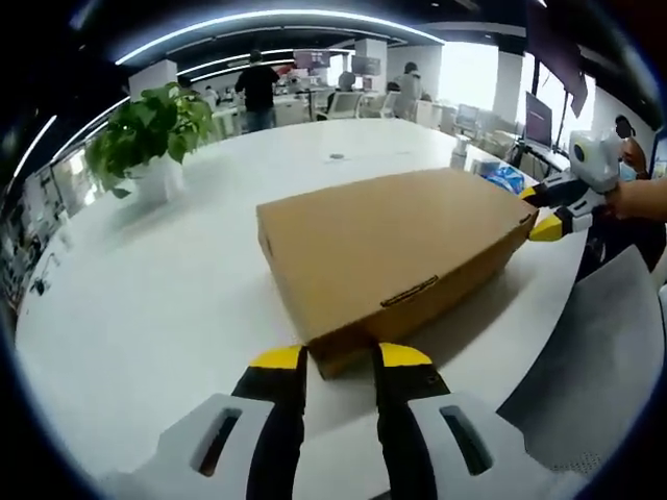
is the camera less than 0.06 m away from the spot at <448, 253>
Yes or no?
no
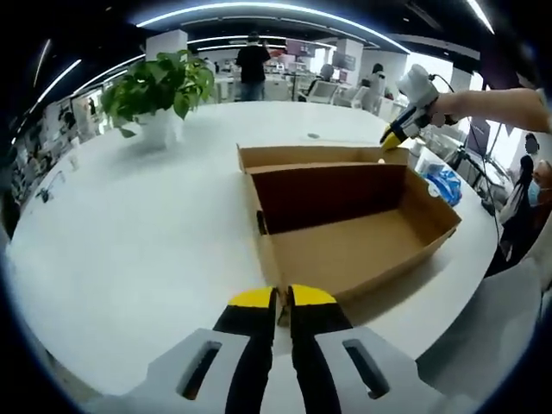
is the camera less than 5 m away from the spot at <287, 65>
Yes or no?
yes
